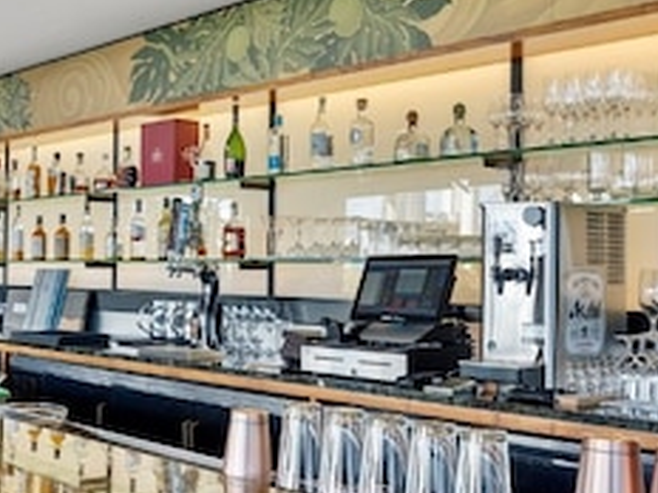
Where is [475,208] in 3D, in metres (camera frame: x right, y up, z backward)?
(0.62, 0.16, -4.76)

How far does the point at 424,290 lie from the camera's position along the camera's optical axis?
428cm

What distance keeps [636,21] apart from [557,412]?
1596 millimetres

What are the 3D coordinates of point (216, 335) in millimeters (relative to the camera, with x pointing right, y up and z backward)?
(-619, -491, -5688)

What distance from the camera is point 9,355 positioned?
225 inches

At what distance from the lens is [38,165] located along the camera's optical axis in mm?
7193

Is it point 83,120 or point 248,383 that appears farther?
point 83,120

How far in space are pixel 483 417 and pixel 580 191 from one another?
127cm

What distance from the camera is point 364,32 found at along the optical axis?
469cm

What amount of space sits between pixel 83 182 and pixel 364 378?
3.37 meters

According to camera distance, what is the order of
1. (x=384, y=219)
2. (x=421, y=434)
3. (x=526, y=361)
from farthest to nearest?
(x=384, y=219), (x=526, y=361), (x=421, y=434)

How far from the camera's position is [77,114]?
6.33 meters

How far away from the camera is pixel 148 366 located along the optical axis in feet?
15.7

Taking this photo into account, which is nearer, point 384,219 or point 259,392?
point 259,392

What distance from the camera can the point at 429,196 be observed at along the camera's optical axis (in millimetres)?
5020

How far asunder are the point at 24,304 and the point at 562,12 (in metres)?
4.28

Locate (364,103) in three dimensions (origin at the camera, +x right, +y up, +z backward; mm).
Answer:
(156, 696, -5213)

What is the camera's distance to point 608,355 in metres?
4.01

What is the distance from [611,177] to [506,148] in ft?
1.40

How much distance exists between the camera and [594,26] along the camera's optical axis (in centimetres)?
417

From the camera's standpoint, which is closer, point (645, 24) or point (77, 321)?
point (645, 24)

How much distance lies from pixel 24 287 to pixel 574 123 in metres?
4.48

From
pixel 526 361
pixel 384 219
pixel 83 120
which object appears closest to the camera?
pixel 526 361
